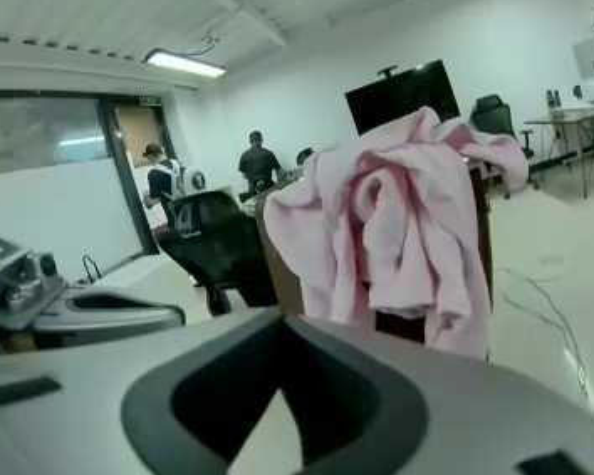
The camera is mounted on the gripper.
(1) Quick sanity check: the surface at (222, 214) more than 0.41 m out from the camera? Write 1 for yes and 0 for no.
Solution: 1
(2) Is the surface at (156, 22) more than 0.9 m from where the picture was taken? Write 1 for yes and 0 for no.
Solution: 1
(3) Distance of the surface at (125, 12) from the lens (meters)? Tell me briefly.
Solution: Approximately 1.40 m.
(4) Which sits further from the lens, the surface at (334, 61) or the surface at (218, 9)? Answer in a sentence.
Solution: It would be the surface at (334, 61).
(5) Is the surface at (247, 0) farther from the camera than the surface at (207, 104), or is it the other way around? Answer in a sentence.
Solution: The surface at (207, 104), it's more distant.
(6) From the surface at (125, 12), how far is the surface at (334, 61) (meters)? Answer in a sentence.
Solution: It's about 2.60 m.
